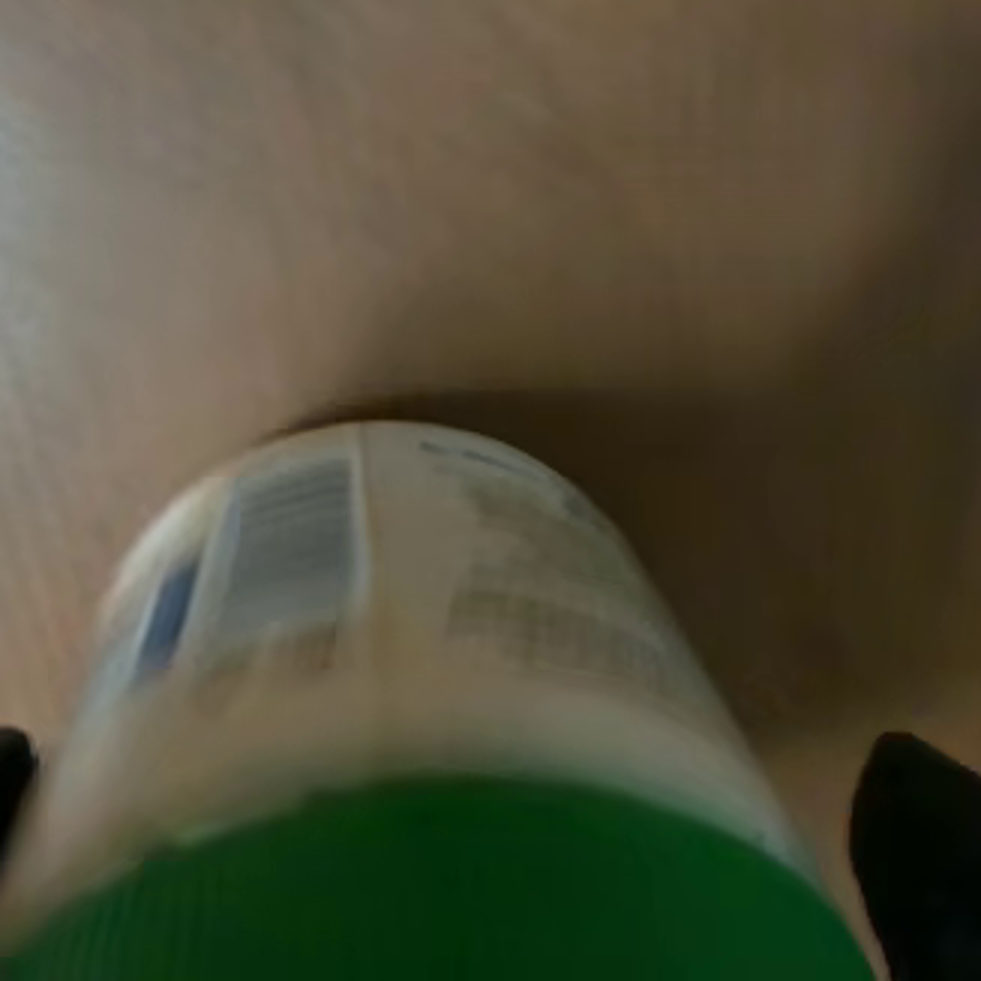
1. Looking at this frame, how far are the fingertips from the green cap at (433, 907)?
1.6 inches
